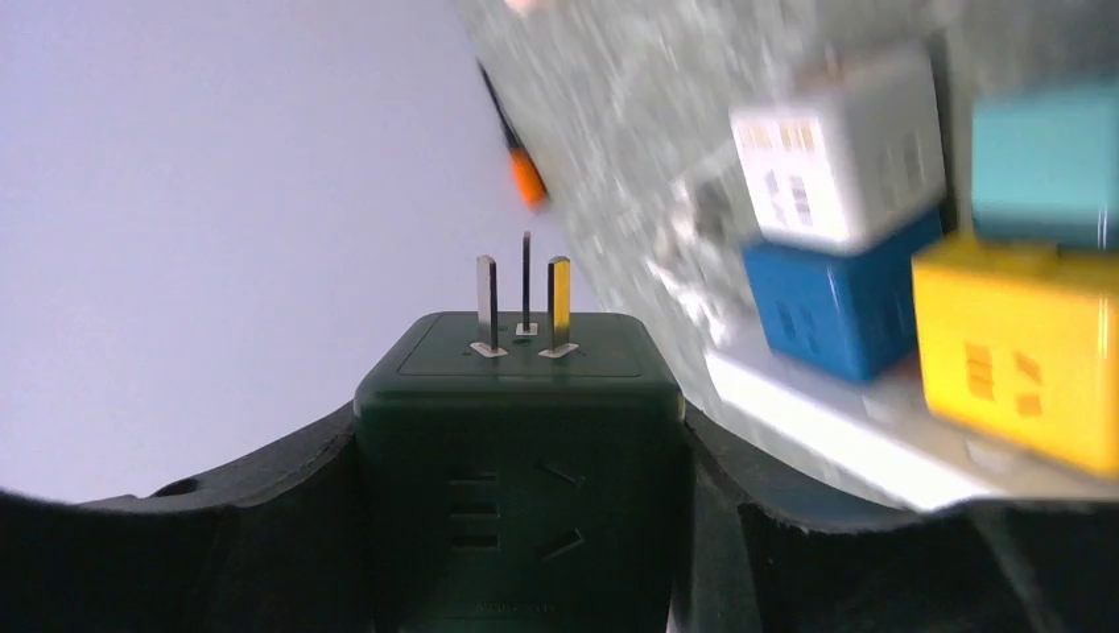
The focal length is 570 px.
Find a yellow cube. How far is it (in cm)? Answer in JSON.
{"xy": [1015, 302], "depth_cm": 16.4}
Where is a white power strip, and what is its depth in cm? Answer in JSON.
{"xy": [868, 427], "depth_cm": 22.0}
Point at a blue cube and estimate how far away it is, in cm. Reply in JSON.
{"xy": [833, 300], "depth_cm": 22.4}
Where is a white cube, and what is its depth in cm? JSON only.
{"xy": [841, 157], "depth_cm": 20.3}
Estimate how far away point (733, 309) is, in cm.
33.4
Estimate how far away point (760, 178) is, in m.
0.241
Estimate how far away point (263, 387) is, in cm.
60.2
